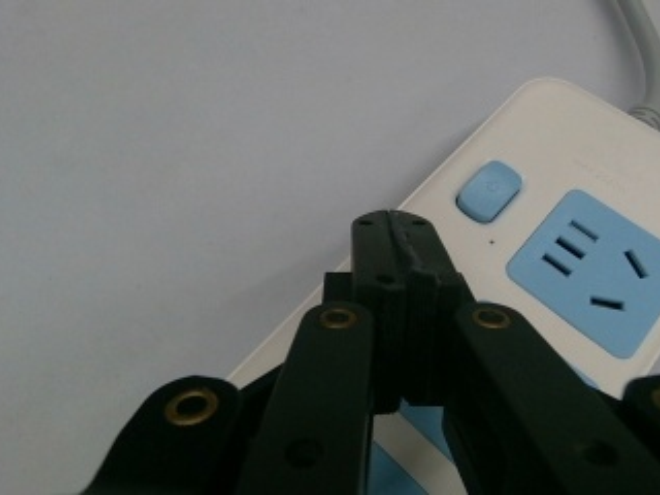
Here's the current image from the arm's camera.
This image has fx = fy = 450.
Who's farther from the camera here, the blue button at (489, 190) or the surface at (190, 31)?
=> The surface at (190, 31).
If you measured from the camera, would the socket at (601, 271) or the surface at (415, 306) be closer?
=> The surface at (415, 306).
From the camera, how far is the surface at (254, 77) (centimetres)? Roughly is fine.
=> 19 centimetres.
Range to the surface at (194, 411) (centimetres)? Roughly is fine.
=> 6 centimetres.
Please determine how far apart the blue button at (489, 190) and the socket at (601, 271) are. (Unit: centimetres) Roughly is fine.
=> 3 centimetres.
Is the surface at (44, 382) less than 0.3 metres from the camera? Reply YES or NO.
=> YES.
